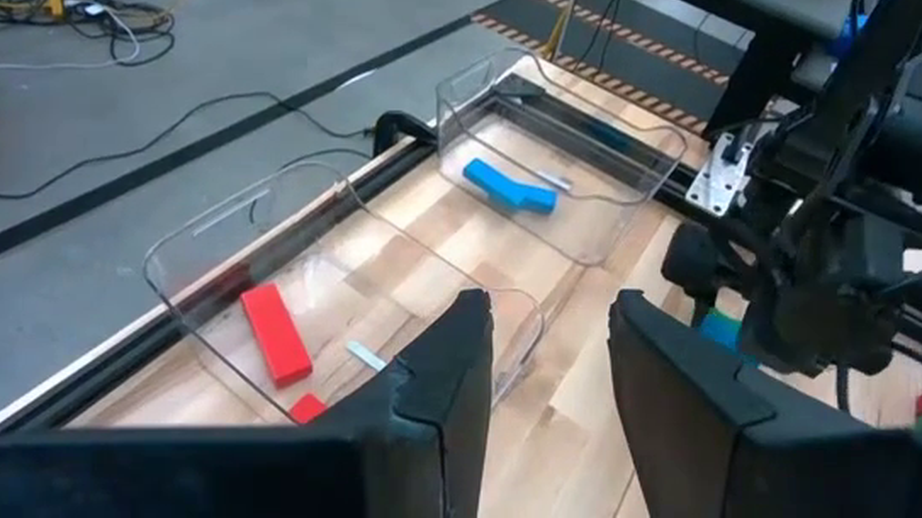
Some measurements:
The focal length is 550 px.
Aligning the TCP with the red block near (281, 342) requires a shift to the left.
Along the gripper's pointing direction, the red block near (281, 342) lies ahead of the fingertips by 28.4 cm.
